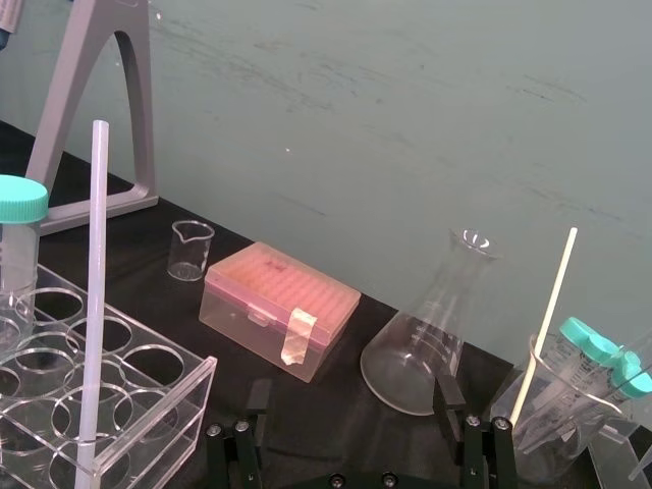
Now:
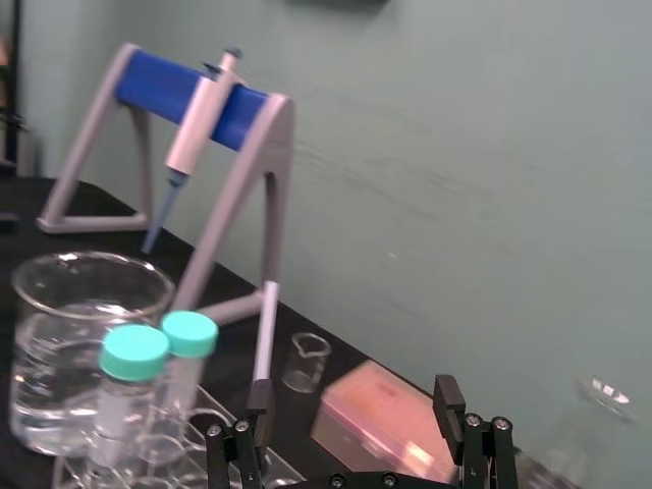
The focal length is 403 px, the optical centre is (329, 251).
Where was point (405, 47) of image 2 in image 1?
out of view
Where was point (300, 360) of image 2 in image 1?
[181, 247]
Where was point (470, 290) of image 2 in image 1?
[366, 182]
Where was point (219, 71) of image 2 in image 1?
out of view
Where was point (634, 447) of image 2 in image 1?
[502, 309]
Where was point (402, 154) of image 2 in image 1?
[292, 35]
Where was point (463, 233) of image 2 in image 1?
[357, 123]
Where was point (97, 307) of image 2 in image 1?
out of view
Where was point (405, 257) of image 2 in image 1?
[302, 151]
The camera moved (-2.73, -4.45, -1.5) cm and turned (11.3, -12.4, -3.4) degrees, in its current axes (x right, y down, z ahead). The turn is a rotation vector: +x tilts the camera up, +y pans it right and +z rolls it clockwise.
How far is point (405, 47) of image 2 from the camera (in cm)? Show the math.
Same point in image 1: out of view, so can't triangulate
Estimated depth ≈ 70.6 cm
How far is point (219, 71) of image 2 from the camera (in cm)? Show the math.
Same point in image 1: out of view, so can't triangulate
Estimated depth ≈ 41.9 cm
